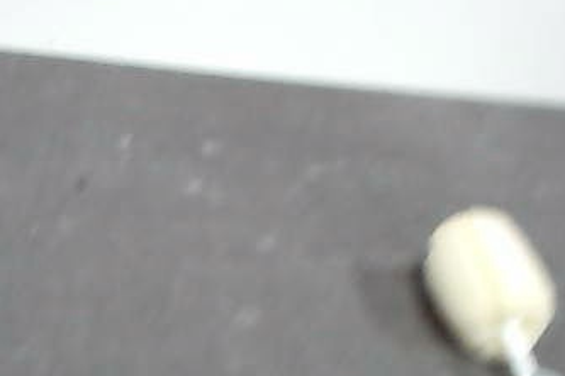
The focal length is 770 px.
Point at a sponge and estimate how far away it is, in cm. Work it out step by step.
Position in the image: (486, 278)
Edge pixels: (446, 219), (529, 349)
Size in the image = √((529 − 446)² + (349 − 219)²) = 154 px
True size ≈ 8.5 cm
Depth = focal length × true size / size in the image = 770 × 8.5 / 154 = 42.5 cm
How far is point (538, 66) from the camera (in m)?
0.760
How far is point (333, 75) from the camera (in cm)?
74.7
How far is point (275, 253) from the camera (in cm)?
46.5
